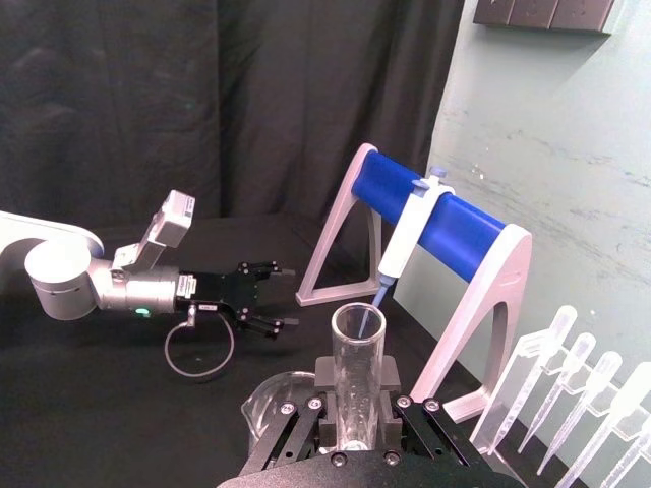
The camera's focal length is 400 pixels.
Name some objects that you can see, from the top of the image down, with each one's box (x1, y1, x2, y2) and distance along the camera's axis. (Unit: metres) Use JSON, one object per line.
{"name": "white pipette", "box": [358, 167, 454, 339], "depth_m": 0.451}
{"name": "white pipette", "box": [487, 305, 577, 455], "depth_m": 0.348}
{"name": "white pipette", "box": [518, 332, 596, 453], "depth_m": 0.336}
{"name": "white pipette", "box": [537, 351, 623, 475], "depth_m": 0.320}
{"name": "white pipette", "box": [555, 362, 651, 488], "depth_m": 0.325}
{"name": "glass beaker", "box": [240, 371, 315, 454], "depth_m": 0.350}

